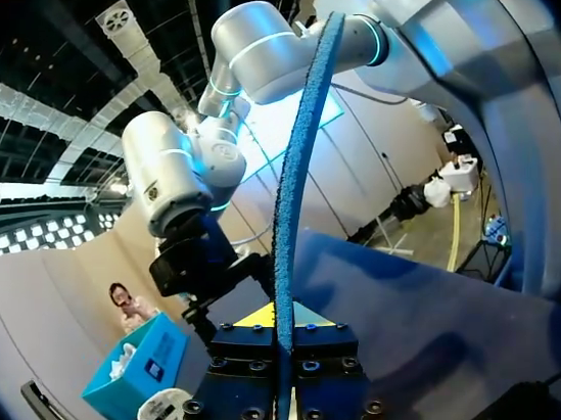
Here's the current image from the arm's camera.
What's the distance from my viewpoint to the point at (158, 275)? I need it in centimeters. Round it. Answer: 16 centimeters
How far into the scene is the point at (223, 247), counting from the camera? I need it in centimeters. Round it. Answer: 23 centimeters
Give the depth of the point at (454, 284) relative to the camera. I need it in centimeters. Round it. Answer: 23 centimeters
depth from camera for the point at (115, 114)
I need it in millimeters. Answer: 3378 millimeters
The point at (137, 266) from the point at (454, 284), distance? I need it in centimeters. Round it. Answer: 302 centimeters
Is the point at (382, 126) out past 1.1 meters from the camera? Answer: yes
